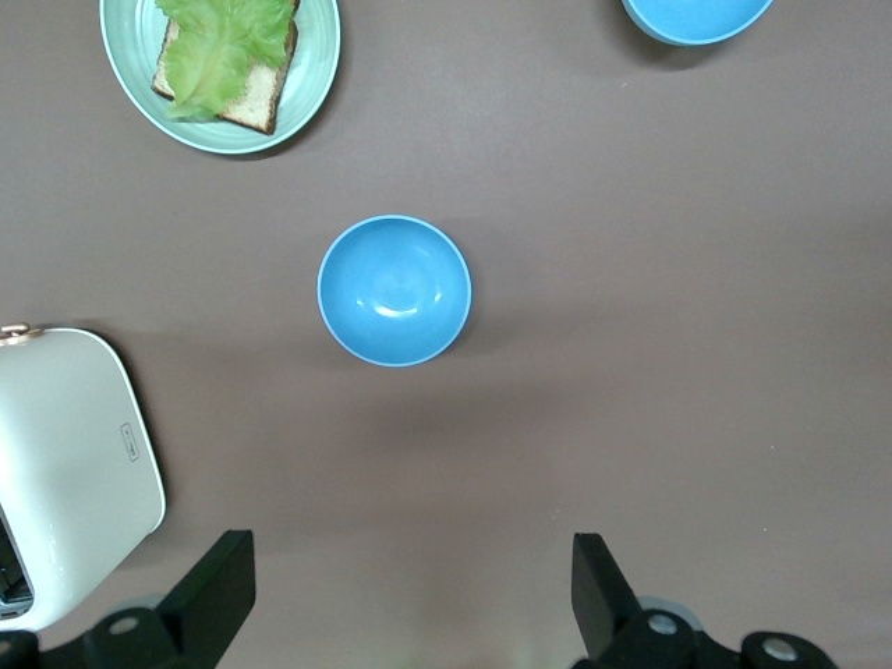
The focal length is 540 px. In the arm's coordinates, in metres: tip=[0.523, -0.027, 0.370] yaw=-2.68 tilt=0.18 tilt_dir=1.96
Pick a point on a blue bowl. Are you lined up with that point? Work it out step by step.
Blue bowl: pixel (395, 278)
Spot straight below the gripper: (443, 308)
Gap right in the image: about -0.046 m
Gap up in the image: about 0.027 m
Image right, in the arm's axes = (cos(yaw), sin(yaw)) = (cos(-2.68), sin(-2.68)) = (-0.895, -0.445)
Image up, in the arm's axes = (-sin(yaw), cos(yaw)) = (0.445, -0.895)
Move = gap right * image right + gap up * image up = -0.046 * (-0.895, -0.445) + 0.027 * (0.445, -0.895) = (0.053, -0.004) m
New position = tip + move = (0.523, -0.027) + (0.053, -0.004) = (0.576, -0.031) m
Length of the move = sqrt(0.053^2 + (-0.004)^2) = 0.053 m
Lined up (within 0.02 m)? 0.053 >= 0.02, so no
